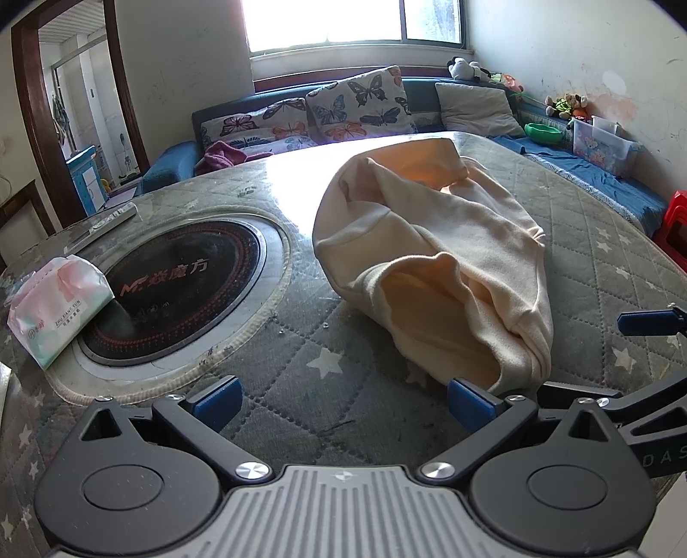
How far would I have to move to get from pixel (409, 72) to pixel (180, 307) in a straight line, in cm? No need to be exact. ~264 cm
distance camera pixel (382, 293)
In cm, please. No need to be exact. ~19 cm
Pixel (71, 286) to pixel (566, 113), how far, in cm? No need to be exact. ~252 cm
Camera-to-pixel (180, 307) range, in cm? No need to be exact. ~27 cm
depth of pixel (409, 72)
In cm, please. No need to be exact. ~205 cm
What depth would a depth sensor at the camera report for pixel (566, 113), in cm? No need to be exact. ~151 cm
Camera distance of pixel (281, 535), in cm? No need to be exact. ~5 cm
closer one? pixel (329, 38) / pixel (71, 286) pixel (71, 286)
